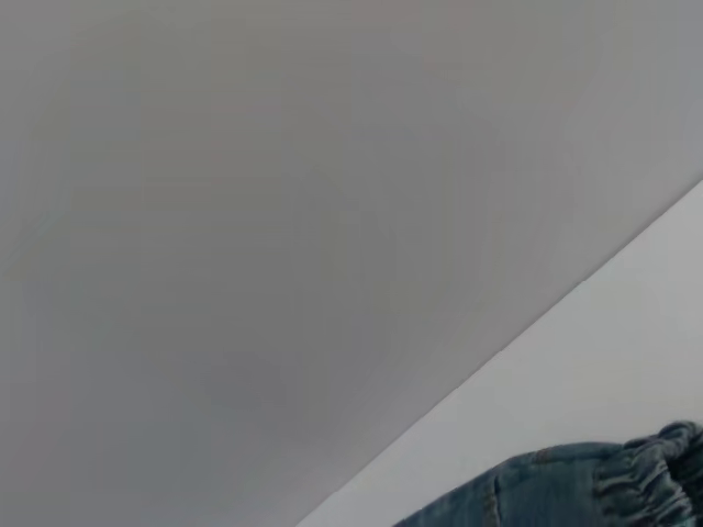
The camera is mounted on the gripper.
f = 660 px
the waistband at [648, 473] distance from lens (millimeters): 301
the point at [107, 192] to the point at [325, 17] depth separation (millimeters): 52
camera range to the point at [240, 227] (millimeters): 403
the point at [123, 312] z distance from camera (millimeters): 440
